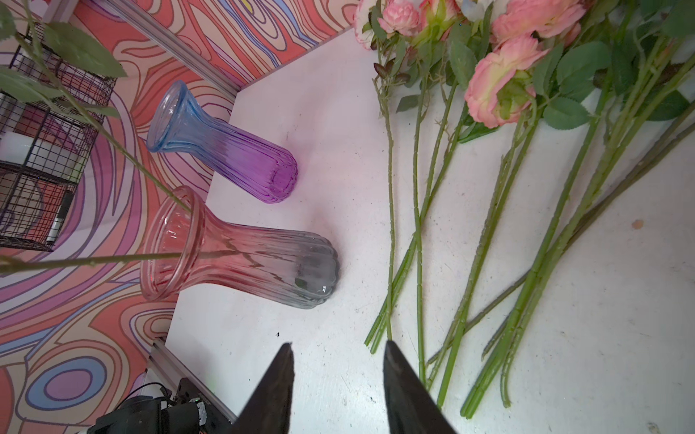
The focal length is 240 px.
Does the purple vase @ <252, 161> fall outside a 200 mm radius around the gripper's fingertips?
Yes
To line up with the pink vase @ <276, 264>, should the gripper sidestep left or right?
left
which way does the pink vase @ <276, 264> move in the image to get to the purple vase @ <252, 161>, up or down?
up
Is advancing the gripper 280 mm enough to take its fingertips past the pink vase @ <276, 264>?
Yes
